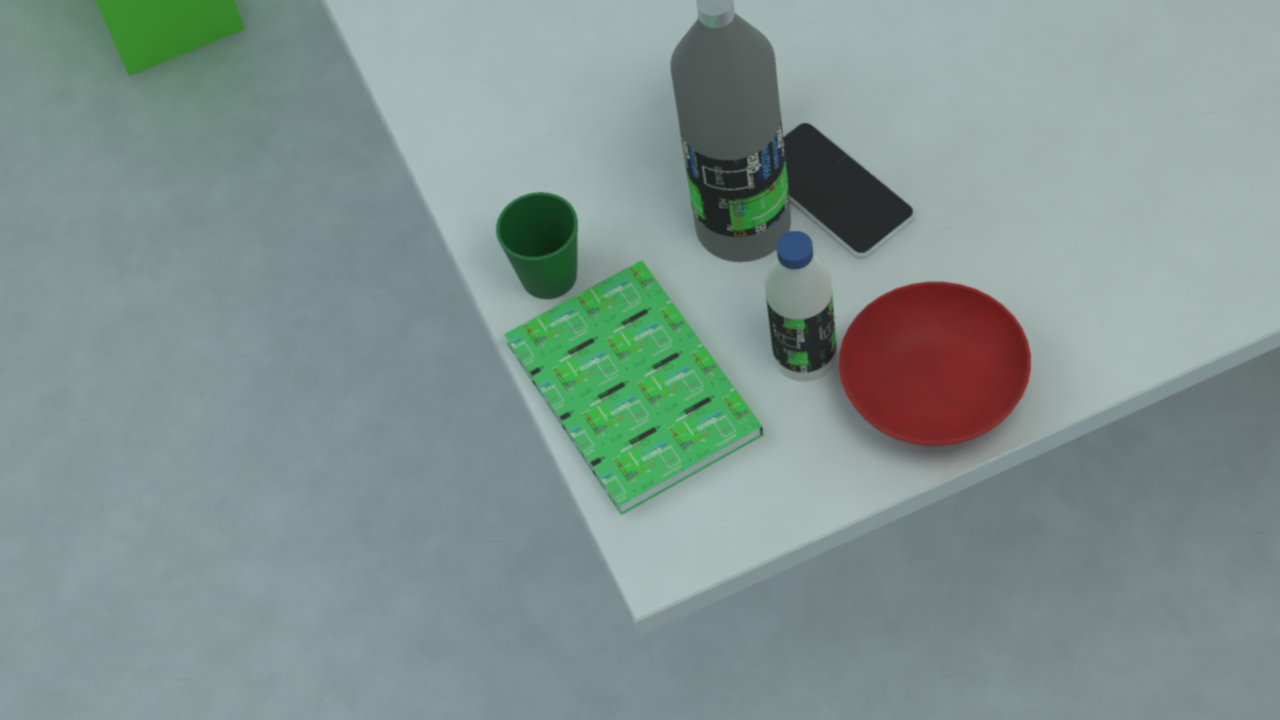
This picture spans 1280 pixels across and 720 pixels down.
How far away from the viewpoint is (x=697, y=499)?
212.7cm

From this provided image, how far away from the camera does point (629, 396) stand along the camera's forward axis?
217.0 centimetres

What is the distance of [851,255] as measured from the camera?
88.32 inches

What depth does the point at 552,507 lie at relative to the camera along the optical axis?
2.846 metres

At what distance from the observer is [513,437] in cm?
290.1

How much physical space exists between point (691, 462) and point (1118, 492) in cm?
81.6

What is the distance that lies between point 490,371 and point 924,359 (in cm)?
88.9

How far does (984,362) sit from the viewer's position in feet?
7.093

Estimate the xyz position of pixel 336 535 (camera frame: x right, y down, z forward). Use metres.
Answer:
(-0.348, 0.201, 2.857)

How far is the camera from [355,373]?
297.2cm

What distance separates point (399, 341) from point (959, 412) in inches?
40.22

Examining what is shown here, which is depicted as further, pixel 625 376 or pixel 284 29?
pixel 284 29

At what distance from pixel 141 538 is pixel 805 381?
1.026 meters

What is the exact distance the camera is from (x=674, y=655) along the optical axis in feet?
8.957

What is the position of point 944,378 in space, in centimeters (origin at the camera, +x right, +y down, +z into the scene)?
(26.4, 1.6, 216.0)

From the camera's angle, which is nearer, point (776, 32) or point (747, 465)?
point (747, 465)

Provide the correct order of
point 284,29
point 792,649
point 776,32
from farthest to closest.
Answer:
1. point 284,29
2. point 792,649
3. point 776,32
